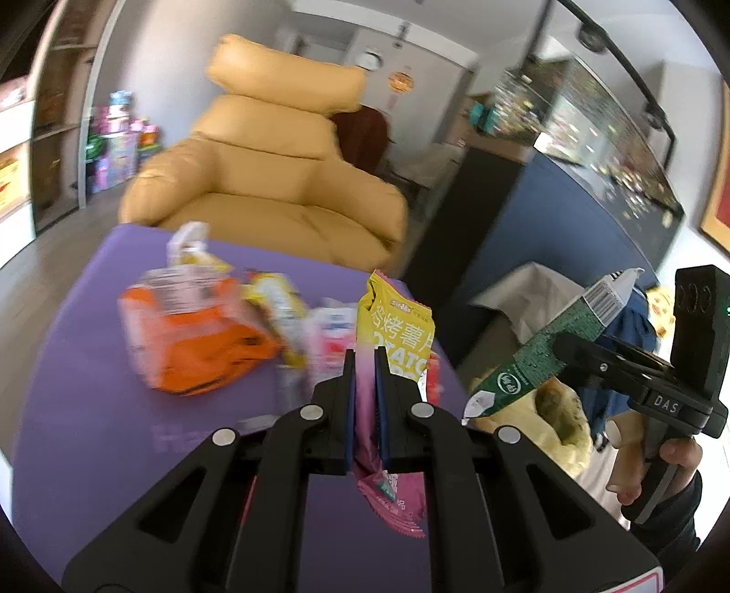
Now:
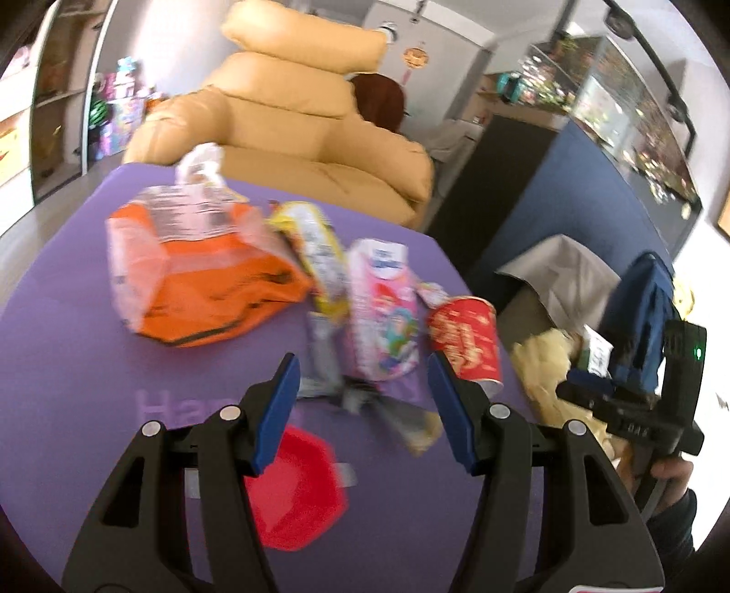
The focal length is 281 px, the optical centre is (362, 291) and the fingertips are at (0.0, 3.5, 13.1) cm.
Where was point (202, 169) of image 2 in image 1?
[192, 247]
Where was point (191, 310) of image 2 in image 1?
[190, 369]
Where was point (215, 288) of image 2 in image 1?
[206, 351]
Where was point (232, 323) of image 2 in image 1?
[220, 377]
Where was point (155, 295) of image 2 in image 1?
[163, 359]
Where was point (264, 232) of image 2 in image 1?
[241, 307]
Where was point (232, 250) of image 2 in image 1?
[218, 320]
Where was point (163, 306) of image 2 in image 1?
[170, 367]
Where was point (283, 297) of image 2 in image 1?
[256, 356]
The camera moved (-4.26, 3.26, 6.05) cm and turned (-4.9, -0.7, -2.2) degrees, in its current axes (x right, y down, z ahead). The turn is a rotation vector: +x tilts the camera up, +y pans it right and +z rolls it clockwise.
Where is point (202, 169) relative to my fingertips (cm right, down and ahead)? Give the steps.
Match in image 1: (192, 247)
Lens distortion: too large to triangulate
Depth ≈ 21.8 cm
Right of the camera ≈ -15.2 cm
Down from the camera ≈ -11.6 cm
Offset = (right, down, depth) - fingertips = (-15.2, -11.6, 21.8) - (0.0, 3.5, 13.1) = (-15.2, -15.1, 8.7) cm
Is that point where the fingertips would close? no
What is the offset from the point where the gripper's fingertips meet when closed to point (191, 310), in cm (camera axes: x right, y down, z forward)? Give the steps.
Match in image 1: (190, 369)
Lens distortion: too large to triangulate
Depth ≈ 15.1 cm
Right of the camera ≈ -10.6 cm
Down from the camera ≈ 1.2 cm
Offset = (right, down, depth) - fingertips = (-10.6, 1.2, 15.1) - (0.0, 3.5, 13.1) = (-10.6, -2.3, 2.0) cm
Is that point where the fingertips would close? no
